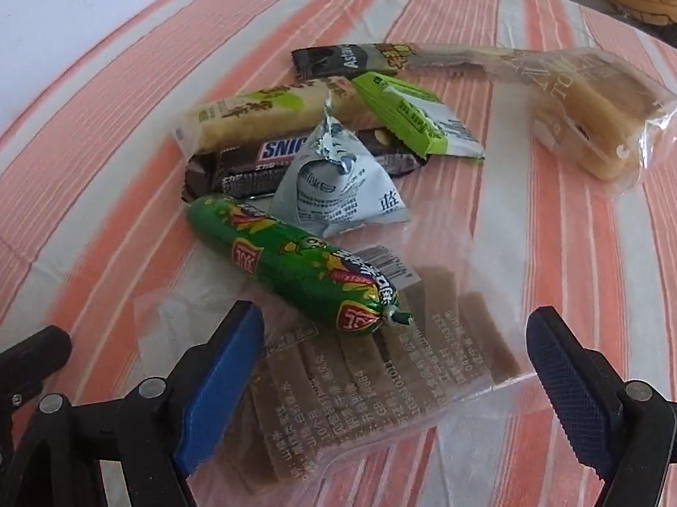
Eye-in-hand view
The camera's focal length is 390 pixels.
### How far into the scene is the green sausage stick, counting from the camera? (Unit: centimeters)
approximately 10.2 centimetres

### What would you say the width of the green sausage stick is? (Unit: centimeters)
approximately 2.1 centimetres

